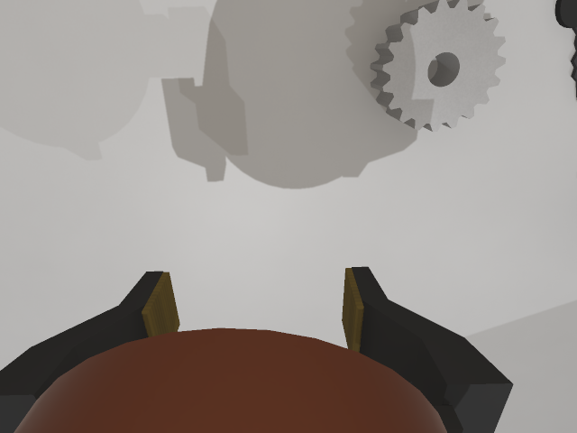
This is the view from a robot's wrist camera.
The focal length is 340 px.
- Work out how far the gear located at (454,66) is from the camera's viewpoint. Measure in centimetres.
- Roughly 13.6 cm
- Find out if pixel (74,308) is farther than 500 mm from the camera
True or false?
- False
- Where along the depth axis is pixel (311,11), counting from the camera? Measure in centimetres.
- Roughly 14.0 cm
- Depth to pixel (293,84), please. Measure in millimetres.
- Roughly 152 mm
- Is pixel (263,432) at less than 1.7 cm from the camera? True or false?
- False
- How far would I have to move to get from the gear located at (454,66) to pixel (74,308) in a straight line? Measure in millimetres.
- Roughly 237 mm
